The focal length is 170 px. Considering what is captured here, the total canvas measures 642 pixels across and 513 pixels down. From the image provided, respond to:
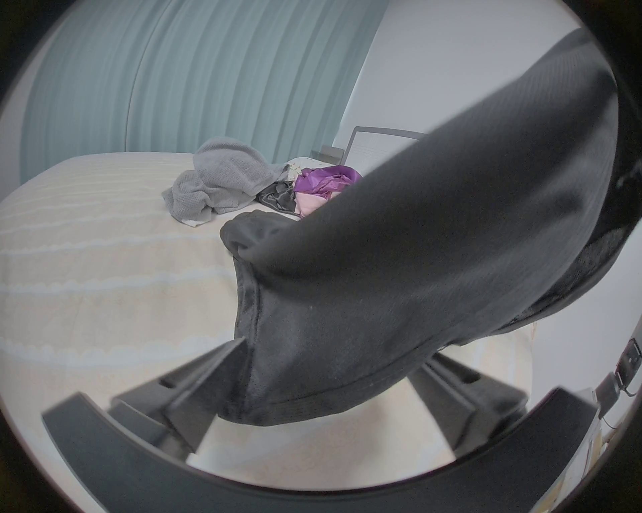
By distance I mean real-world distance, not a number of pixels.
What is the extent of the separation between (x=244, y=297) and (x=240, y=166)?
0.878 ft

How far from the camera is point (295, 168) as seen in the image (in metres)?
0.964

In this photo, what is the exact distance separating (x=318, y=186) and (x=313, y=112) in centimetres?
139.3

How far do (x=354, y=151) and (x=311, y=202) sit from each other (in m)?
1.075

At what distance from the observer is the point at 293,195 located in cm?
38.0

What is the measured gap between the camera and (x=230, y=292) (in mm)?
150

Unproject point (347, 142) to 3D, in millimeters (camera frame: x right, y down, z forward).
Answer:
(223, -943, 1259)

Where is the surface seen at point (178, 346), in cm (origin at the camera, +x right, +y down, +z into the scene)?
(-10.0, 6.4, 9.2)

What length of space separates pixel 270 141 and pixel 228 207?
1271 millimetres

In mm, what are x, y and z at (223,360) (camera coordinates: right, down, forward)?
(-44, 48, 66)

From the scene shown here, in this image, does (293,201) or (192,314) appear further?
(293,201)

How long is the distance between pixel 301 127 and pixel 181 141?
96.7 centimetres

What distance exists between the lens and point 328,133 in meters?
1.391

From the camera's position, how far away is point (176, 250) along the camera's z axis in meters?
0.164

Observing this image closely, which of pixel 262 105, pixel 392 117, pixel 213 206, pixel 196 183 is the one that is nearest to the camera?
pixel 196 183

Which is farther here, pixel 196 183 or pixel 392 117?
pixel 392 117

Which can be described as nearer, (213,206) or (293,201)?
(213,206)

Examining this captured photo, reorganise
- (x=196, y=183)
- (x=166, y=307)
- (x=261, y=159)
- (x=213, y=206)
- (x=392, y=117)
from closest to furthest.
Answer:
(x=166, y=307)
(x=196, y=183)
(x=213, y=206)
(x=261, y=159)
(x=392, y=117)

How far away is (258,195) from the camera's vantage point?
36.1 cm

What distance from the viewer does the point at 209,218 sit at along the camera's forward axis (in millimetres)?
240

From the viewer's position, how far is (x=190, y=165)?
513 millimetres

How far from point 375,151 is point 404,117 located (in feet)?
0.922

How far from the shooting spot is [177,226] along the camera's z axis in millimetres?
198
